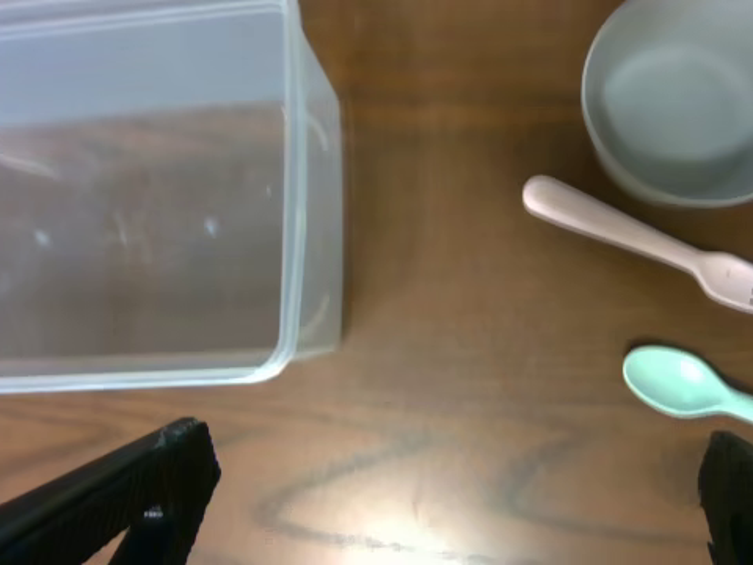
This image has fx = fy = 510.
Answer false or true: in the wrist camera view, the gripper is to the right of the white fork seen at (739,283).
false
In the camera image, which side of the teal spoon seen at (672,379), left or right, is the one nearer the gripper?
left
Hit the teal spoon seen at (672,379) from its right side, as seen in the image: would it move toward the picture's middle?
yes
